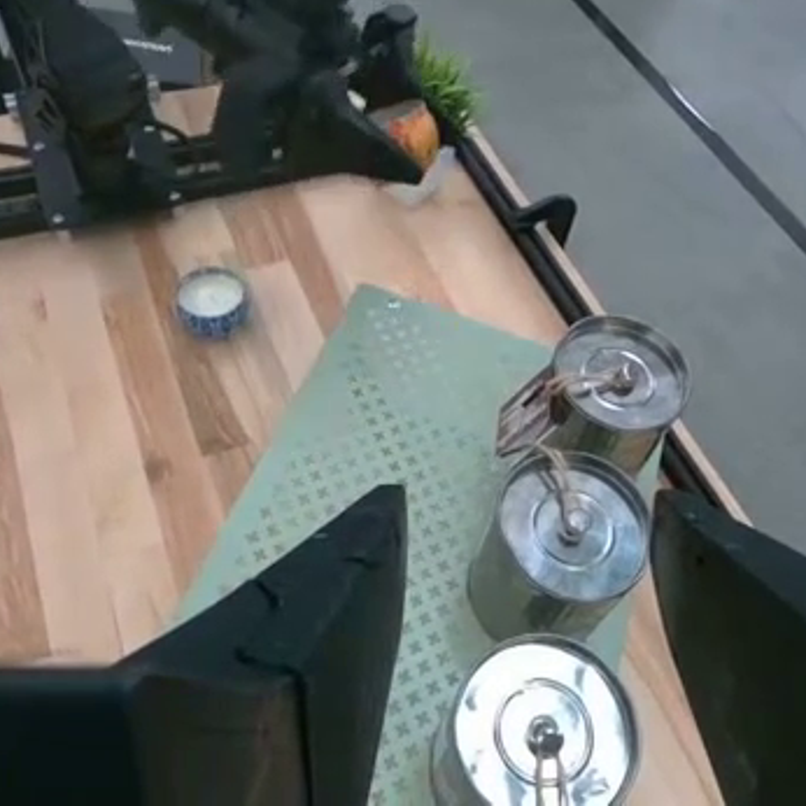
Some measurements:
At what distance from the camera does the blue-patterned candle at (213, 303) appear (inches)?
25.6 inches
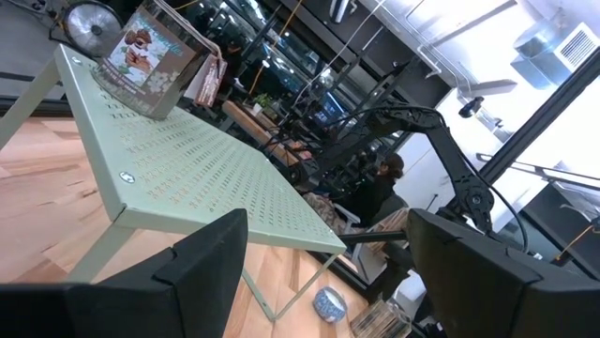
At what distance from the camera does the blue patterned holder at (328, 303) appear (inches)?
22.8 inches
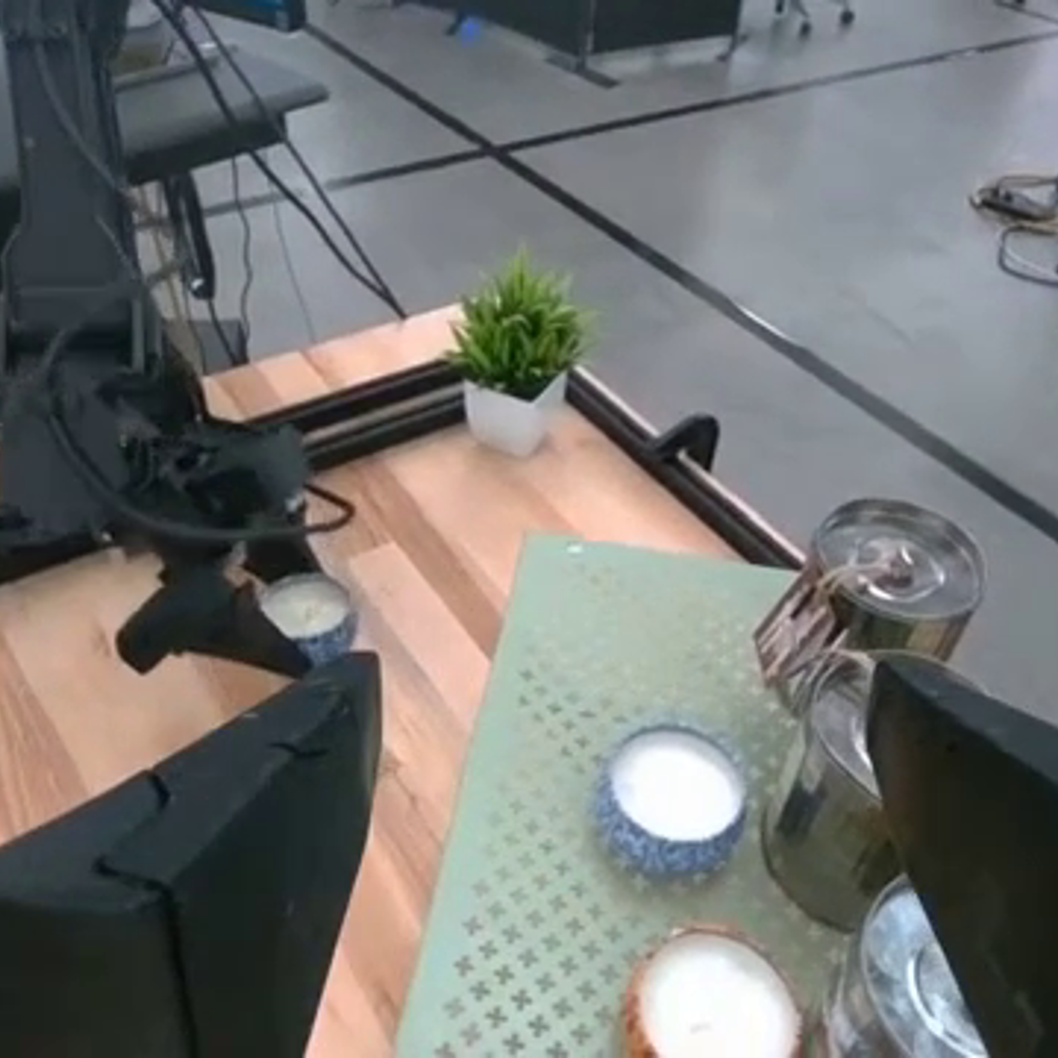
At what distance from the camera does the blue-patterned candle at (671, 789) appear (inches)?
15.2 inches
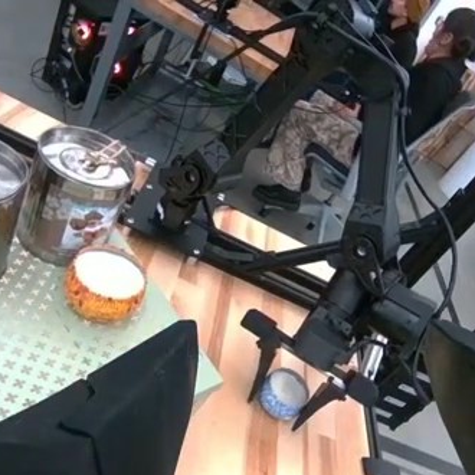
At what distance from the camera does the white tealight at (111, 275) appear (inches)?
14.9 inches
